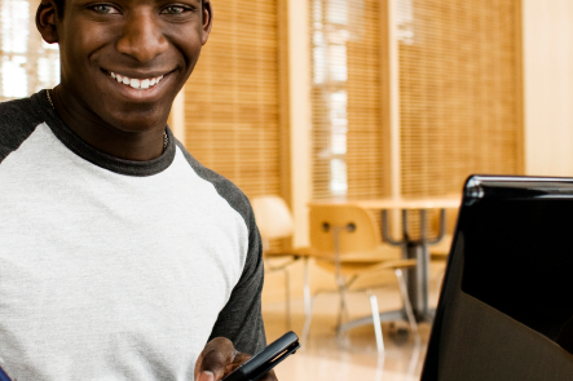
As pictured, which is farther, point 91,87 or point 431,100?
point 431,100

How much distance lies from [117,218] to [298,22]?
6.69 m

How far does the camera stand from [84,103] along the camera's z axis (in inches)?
48.5

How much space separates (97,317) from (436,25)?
8.61 meters

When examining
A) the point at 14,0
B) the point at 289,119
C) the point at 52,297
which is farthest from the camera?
the point at 289,119

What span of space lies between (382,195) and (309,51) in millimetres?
1586

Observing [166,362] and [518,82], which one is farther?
[518,82]

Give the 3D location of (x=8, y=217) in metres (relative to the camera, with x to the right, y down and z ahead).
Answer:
(-0.32, 0.03, 1.11)

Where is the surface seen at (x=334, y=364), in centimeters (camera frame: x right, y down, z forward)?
(25, 91, 515)

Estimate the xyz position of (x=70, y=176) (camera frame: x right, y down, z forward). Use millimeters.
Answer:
(-268, -18, 1204)

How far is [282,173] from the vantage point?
25.4 ft

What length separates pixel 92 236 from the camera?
116cm

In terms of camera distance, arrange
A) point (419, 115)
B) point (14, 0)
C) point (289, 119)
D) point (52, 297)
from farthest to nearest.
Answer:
point (419, 115) → point (289, 119) → point (14, 0) → point (52, 297)

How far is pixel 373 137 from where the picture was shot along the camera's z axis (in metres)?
8.66

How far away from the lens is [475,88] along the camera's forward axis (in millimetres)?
10024

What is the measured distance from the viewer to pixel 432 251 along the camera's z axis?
646 centimetres

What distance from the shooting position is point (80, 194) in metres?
1.19

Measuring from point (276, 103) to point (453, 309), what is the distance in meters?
7.08

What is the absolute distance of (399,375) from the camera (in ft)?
15.9

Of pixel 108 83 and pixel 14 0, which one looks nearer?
pixel 108 83

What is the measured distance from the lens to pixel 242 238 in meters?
1.36

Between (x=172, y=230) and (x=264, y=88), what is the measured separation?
644cm

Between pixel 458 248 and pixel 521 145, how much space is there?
10292mm
